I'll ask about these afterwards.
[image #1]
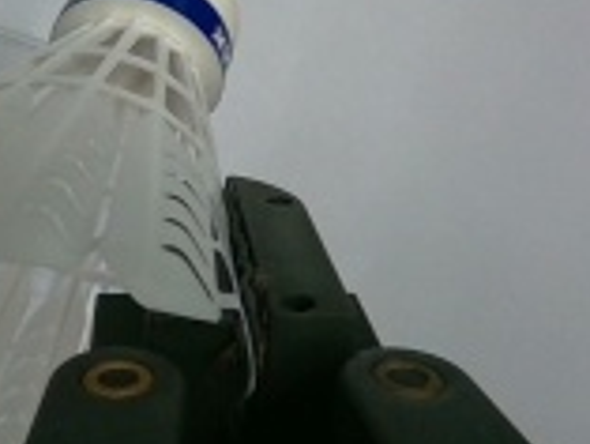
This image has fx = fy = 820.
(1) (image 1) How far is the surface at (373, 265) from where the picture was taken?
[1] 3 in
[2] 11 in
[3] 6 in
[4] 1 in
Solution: [2]
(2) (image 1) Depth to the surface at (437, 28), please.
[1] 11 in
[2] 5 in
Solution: [1]
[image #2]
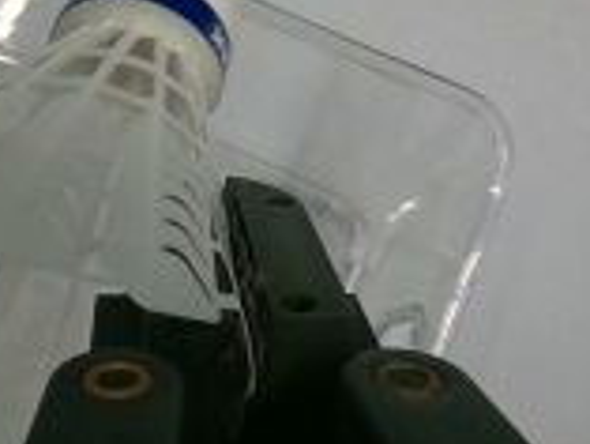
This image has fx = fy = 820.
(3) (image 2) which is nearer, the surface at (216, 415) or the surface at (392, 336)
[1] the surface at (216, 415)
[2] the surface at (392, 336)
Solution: [1]
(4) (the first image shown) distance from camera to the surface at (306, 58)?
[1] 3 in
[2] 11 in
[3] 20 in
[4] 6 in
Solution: [2]
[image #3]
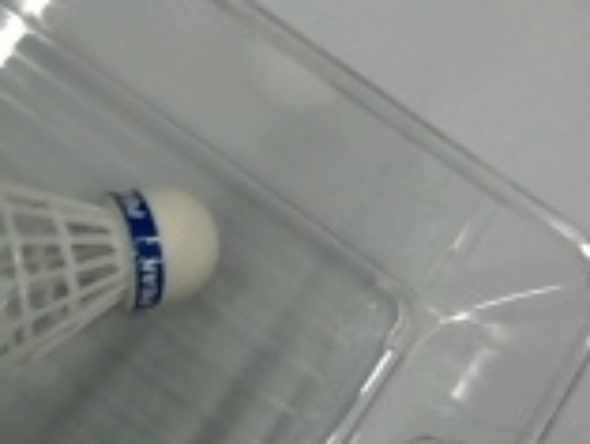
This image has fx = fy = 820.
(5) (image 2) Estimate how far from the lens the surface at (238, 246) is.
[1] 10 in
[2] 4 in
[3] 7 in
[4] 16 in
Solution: [2]
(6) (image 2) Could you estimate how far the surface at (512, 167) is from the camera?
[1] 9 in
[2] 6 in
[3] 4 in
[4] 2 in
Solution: [1]
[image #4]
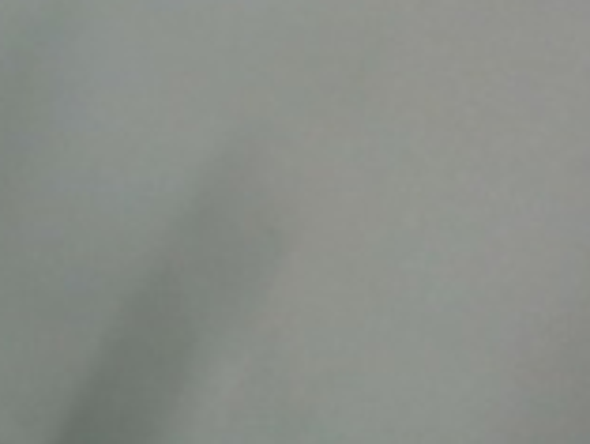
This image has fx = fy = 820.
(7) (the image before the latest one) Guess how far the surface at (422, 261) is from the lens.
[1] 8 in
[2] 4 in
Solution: [1]
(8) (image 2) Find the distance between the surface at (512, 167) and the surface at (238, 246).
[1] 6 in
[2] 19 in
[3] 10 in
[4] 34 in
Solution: [1]
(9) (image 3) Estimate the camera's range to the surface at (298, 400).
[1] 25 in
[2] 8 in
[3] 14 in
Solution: [2]
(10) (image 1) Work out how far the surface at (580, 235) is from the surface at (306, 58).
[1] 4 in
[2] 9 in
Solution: [1]
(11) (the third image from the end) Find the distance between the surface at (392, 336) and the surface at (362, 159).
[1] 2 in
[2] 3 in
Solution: [1]
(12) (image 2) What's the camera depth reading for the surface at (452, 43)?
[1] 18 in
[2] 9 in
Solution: [2]
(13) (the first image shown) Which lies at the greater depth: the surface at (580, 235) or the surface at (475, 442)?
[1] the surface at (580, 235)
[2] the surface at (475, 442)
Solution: [1]
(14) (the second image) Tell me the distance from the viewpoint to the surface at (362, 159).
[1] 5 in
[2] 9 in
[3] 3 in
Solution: [2]
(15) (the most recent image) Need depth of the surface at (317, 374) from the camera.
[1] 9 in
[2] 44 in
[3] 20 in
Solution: [1]
